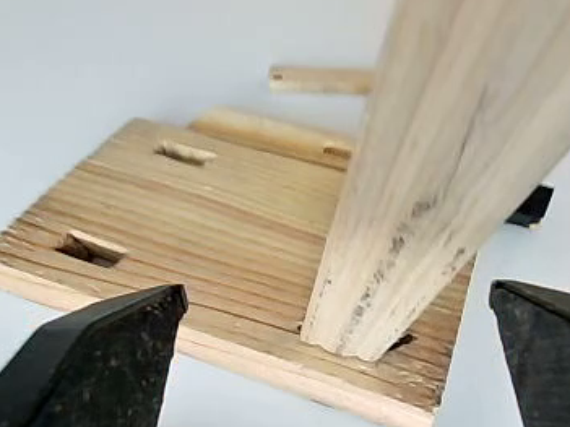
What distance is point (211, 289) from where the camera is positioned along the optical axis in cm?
23.9

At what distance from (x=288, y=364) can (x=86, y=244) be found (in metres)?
0.124

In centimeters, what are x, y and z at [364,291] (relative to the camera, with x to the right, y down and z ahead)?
(2.8, 2.7, 16.6)

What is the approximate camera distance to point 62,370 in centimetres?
6.2

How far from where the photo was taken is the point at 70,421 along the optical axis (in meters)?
0.061

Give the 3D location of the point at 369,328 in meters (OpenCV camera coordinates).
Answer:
(0.033, 0.045, 0.185)

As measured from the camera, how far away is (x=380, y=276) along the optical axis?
0.513ft

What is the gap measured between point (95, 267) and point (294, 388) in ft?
0.374

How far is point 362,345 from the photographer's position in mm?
196

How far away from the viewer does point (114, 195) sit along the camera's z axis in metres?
0.282

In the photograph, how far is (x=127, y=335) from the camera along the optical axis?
0.078 m

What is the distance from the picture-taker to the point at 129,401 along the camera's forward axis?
76 millimetres

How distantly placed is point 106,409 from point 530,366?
2.67 inches

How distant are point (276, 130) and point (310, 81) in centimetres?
8.2

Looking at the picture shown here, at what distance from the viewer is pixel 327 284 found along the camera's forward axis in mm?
177

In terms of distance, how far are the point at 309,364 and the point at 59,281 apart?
0.406ft

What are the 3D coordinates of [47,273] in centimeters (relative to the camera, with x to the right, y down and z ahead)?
(-11.1, 2.9, 24.0)
